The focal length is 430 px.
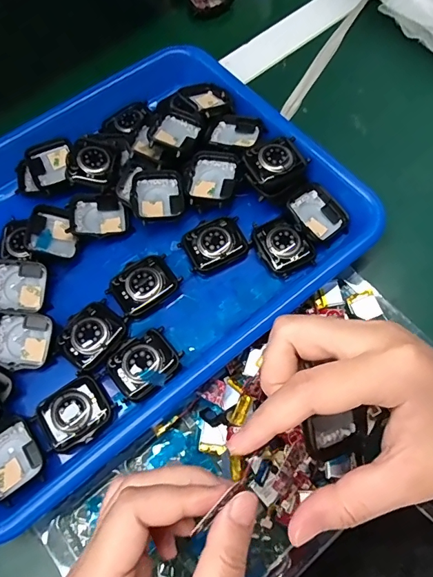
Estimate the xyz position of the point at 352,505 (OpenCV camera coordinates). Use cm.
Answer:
(5.6, 8.9, 17.6)

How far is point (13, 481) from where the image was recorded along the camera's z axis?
0.256m

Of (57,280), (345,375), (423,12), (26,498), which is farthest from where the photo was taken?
(423,12)

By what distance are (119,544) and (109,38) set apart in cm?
254.3

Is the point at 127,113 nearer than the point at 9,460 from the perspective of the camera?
No

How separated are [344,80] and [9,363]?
14.34 inches

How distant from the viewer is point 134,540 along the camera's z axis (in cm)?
16.5

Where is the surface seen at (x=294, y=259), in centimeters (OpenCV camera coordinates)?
(5.5, -2.1, 30.2)

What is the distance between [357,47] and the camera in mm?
399

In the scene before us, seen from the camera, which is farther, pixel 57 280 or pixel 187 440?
pixel 57 280

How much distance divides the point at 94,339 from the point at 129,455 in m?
0.077

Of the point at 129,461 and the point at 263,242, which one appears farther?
the point at 263,242

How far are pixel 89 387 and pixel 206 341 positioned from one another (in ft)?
0.264

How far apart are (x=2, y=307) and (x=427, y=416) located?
268 millimetres

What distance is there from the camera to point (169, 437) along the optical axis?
0.912 ft

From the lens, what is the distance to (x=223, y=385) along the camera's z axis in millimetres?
274

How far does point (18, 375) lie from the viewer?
0.920ft

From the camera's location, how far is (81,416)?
260 millimetres

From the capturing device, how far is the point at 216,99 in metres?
0.359

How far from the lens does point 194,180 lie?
0.327 metres

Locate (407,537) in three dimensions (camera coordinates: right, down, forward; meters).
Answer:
(0.143, 0.187, 0.323)

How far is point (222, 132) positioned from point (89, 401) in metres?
0.228

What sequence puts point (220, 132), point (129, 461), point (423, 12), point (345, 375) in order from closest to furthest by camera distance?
point (345, 375) < point (129, 461) < point (220, 132) < point (423, 12)
